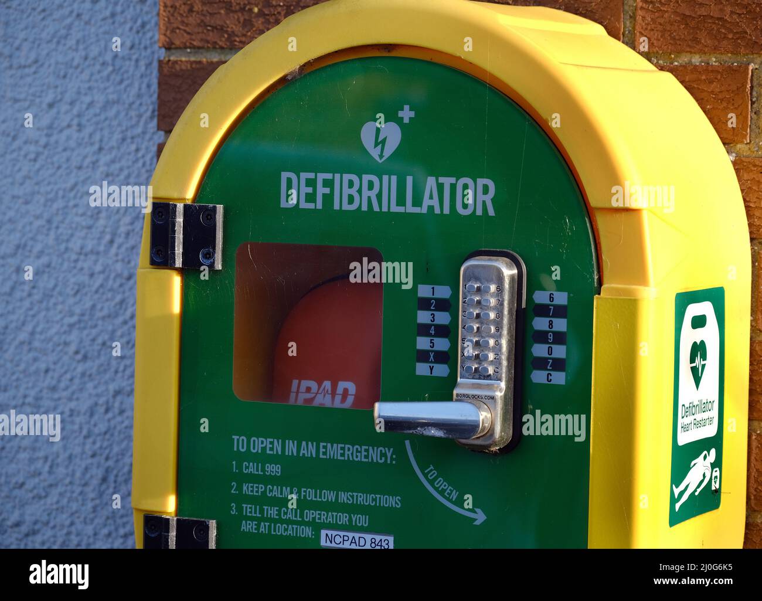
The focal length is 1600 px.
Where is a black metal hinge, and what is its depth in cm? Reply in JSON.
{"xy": [178, 532], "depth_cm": 129.3}
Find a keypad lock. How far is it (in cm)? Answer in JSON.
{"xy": [477, 362], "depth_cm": 119.4}
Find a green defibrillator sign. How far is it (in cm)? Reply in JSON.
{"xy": [698, 404], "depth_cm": 124.2}
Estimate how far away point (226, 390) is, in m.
1.28
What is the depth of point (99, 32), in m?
1.59
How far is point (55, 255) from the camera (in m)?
1.63
